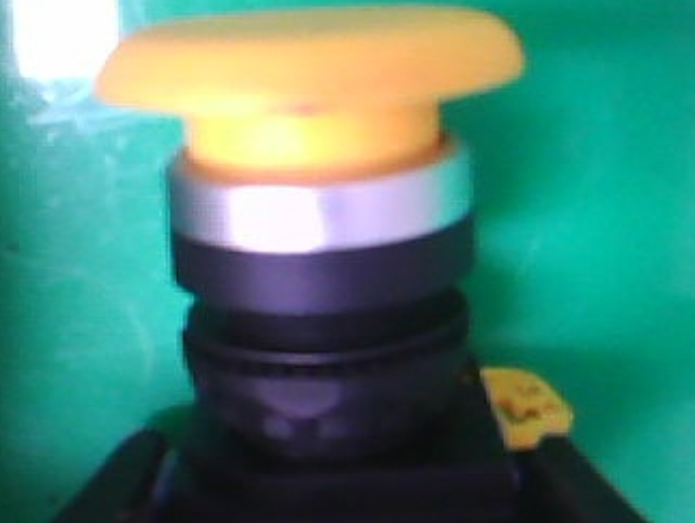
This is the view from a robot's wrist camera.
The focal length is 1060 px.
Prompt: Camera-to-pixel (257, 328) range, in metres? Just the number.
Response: 0.091

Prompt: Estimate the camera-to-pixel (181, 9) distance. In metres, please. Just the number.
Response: 0.117

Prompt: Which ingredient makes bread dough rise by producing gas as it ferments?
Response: Yeast

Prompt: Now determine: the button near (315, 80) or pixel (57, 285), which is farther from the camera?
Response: pixel (57, 285)

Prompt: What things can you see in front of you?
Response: I can see an orange mushroom-style push button with a silver ring and black body, a small yellow piece with dark marks, and a green surface.

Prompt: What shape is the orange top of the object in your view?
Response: It is a wide, flattened mushroom-like cap with rounded edges.

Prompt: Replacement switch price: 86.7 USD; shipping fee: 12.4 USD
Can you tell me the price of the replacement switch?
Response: The replacement switch costs 86.7 USD.

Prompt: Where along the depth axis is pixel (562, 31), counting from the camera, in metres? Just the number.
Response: 0.122

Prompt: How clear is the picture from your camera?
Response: It is rather blurry and grainy, with a bright glare in the upper left corner.

